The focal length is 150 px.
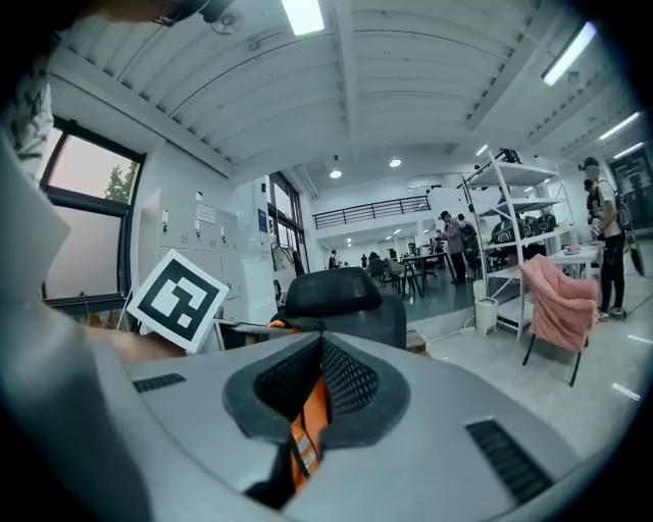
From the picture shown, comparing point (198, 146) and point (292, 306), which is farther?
point (198, 146)

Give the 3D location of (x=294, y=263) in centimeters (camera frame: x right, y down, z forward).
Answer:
(-66.9, 10.9, 347.9)

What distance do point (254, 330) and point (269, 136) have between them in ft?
7.634

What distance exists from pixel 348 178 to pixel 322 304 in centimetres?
503.1

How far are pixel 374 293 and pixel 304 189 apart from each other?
499.2cm

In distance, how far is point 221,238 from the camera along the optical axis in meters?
1.335

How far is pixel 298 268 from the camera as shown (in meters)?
3.462

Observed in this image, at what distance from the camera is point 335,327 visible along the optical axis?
1.829 ft

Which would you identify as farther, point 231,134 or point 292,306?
point 231,134

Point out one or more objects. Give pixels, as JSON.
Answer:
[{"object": "orange strap", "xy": [303, 433]}]

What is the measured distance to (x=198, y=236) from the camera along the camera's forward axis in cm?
107.2

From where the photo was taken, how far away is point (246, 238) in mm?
2382

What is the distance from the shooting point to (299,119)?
147.9cm

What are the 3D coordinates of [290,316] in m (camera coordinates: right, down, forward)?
(-0.124, 0.214, 0.546)

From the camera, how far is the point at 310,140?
1.808 metres

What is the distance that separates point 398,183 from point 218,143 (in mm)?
5057

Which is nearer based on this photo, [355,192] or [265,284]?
[265,284]

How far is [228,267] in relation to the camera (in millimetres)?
1365
